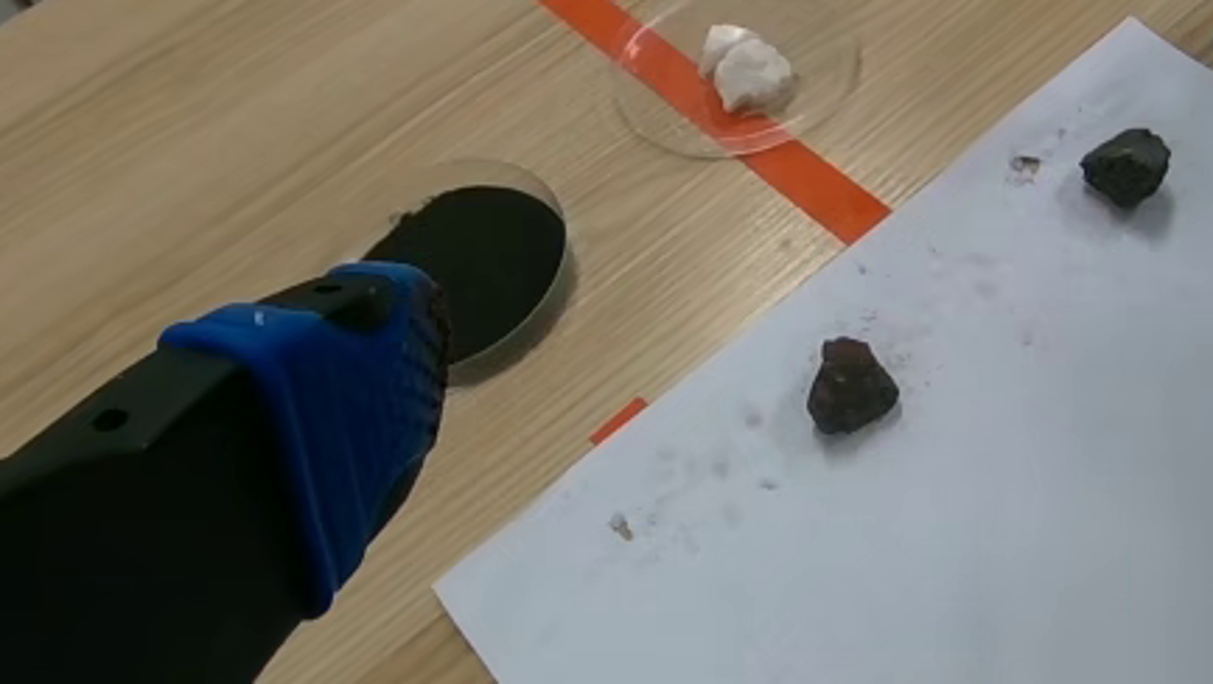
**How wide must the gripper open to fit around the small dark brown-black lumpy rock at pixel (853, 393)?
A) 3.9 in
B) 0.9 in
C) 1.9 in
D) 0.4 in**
B

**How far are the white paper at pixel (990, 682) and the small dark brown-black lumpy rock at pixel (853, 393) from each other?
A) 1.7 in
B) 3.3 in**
B

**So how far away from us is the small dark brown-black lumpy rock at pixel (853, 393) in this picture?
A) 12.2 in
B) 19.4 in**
A

